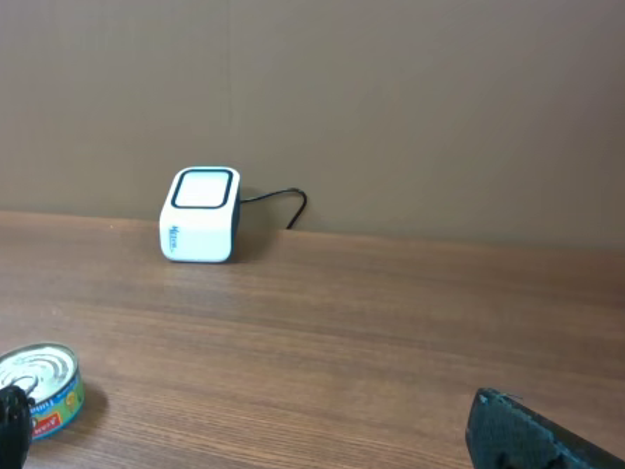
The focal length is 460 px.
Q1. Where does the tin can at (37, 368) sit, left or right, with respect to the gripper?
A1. left

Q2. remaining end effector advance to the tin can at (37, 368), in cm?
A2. approximately 20.0 cm

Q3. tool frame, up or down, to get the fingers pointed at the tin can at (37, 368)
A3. down

